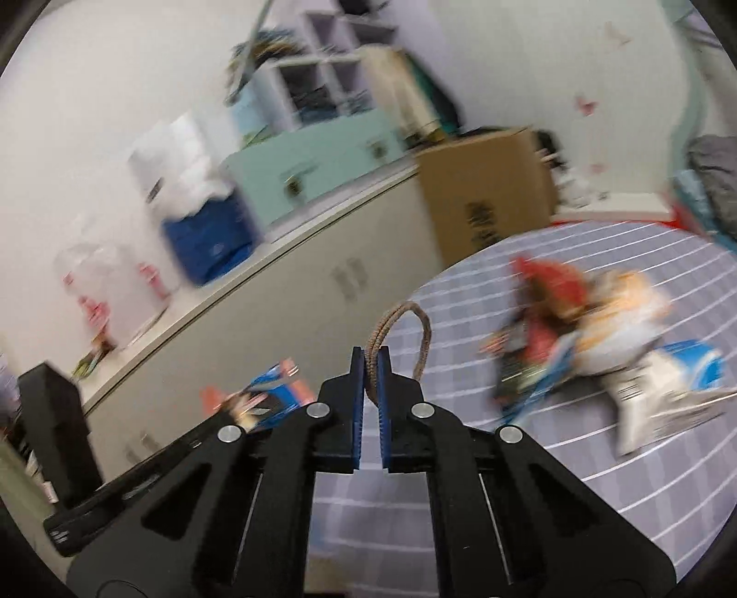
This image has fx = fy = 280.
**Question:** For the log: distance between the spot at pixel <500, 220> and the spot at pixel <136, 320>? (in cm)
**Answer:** The distance is about 120.1 cm.

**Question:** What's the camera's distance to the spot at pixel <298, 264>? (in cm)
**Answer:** Around 74.0 cm.

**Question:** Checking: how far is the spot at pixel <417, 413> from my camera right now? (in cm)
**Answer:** Estimated at 7.3 cm.

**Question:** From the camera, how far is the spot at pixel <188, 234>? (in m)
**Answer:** Maybe 0.652 m.

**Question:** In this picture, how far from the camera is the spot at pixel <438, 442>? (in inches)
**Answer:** The spot at pixel <438, 442> sits about 2.4 in away.

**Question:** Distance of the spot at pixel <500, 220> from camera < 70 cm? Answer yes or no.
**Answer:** no

